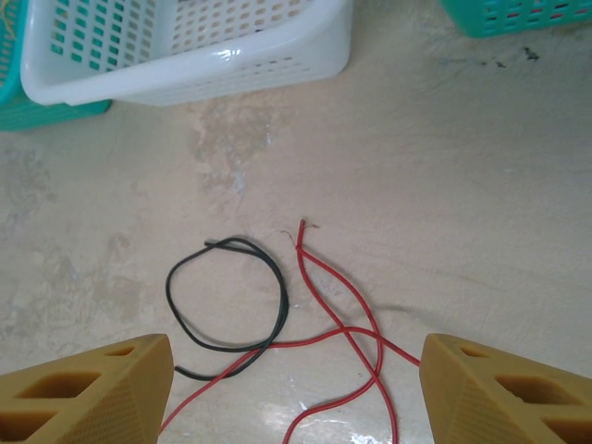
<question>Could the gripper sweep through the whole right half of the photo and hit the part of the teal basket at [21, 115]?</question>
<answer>no</answer>
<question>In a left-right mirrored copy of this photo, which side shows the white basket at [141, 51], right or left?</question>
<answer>right</answer>
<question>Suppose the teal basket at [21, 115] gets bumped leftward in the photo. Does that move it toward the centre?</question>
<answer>no</answer>
